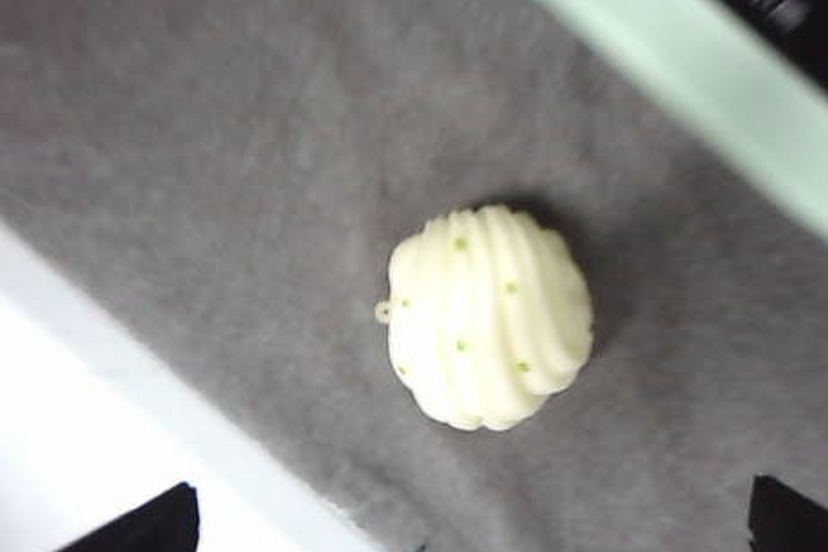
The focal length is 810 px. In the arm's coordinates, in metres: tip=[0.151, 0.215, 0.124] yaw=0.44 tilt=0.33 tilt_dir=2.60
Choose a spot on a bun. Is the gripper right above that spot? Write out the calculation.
Bun: at (491, 317)
Where the gripper would land: (535, 401)
Offset right in the picture ~ -0.010 m
Offset up in the picture ~ 0.020 m
Picture right, in the arm's axes = (cos(yaw), sin(yaw)) = (cos(0.44), sin(0.44)) = (0.905, 0.426)
Picture up, in the arm's axes = (-sin(yaw), cos(yaw)) = (-0.426, 0.905)
Move = offset right * picture right + offset up * picture up = -0.010 * (0.905, 0.426) + 0.020 * (-0.426, 0.905) = (-0.018, 0.014) m
Target = tip + move = (0.151, 0.215) + (-0.018, 0.014) = (0.133, 0.229) m
Length of the move = sqrt((-0.018)**2 + 0.014**2) = 0.023 m
Lined up (within 0.02 m)? 0.023 >= 0.02, so no
